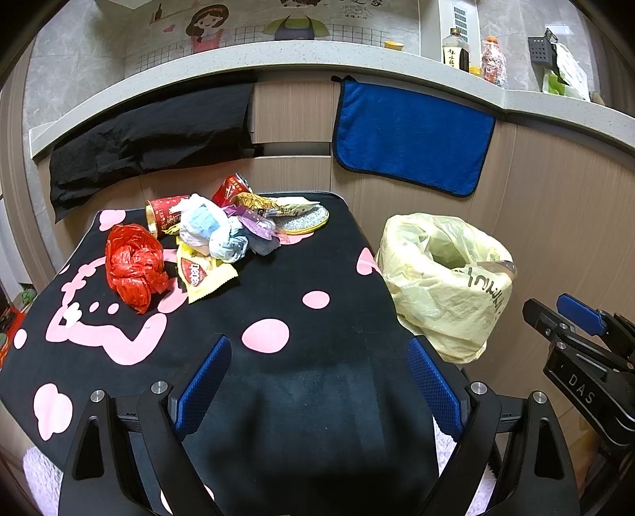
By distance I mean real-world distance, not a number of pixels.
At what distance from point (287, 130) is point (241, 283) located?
31.9 cm

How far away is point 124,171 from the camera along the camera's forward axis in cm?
38.5

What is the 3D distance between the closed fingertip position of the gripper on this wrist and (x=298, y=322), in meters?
0.104

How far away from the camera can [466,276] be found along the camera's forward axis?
261mm

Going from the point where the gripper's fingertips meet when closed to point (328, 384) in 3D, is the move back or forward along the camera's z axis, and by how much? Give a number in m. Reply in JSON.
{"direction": "forward", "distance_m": 0.044}

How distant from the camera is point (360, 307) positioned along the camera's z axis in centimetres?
24.6

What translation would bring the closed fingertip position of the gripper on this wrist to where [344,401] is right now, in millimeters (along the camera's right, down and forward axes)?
(20, 65, 33)

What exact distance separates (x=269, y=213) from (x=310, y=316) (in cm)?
16.6

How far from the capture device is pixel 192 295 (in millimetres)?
250

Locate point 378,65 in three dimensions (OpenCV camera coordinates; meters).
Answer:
(0.110, -0.374, 0.325)

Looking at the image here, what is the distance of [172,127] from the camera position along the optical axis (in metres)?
0.345

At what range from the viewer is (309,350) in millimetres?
203

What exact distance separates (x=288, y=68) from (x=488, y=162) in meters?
0.499

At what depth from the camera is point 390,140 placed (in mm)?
428

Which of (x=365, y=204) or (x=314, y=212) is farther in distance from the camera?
(x=365, y=204)

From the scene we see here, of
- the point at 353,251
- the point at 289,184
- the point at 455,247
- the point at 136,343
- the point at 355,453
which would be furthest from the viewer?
the point at 289,184

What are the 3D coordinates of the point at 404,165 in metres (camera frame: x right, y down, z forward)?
(0.181, -0.215, 0.458)

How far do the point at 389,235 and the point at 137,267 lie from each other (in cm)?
33.9

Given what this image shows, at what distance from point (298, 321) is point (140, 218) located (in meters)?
0.466

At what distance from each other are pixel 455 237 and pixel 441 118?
0.887 ft

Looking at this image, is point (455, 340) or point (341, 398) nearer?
point (341, 398)

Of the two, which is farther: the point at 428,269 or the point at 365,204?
the point at 365,204

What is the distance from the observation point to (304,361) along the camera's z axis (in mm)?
194

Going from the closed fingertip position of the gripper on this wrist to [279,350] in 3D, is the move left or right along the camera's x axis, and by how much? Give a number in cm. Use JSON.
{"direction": "left", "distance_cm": 3.4}

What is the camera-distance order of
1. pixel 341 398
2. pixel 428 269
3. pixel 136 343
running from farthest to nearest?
pixel 428 269 > pixel 136 343 > pixel 341 398

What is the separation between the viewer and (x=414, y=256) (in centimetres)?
30.2

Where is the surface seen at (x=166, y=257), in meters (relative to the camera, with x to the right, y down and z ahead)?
(-0.228, -0.016, 0.316)
